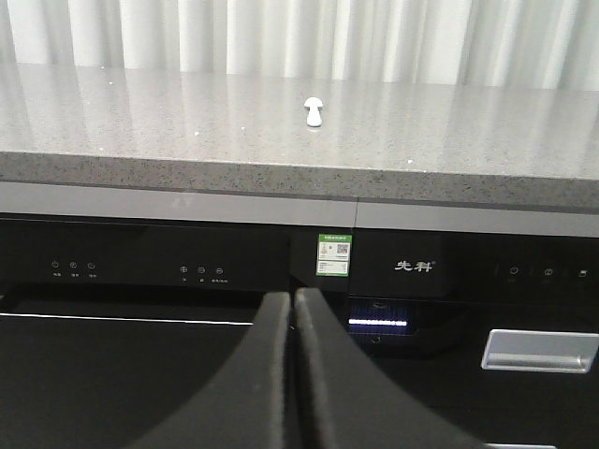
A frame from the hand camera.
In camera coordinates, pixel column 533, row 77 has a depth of 46.1 inches.
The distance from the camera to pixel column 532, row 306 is 26.3 inches.
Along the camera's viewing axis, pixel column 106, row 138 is 25.1 inches out.
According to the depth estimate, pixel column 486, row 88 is 44.1 inches from the camera.
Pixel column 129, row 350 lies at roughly 27.6 inches from the camera.
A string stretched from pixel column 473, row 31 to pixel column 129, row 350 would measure 40.6 inches.
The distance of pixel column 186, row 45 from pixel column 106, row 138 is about 23.3 inches.
